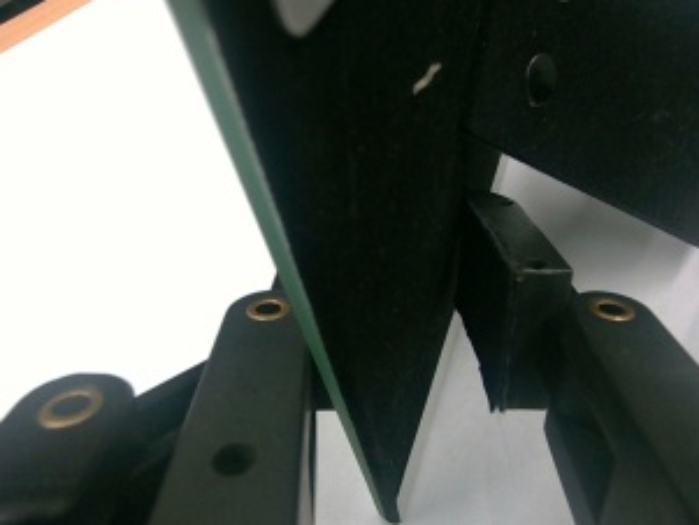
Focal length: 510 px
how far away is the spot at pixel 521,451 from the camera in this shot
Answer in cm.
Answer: 13.3 centimetres
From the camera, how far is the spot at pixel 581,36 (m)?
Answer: 0.108 metres
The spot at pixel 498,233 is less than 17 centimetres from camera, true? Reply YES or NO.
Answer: YES
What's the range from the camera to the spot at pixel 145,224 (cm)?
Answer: 20.8 centimetres
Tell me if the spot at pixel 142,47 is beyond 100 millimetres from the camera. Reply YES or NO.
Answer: YES
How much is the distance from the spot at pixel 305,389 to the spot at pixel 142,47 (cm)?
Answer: 30.0 centimetres
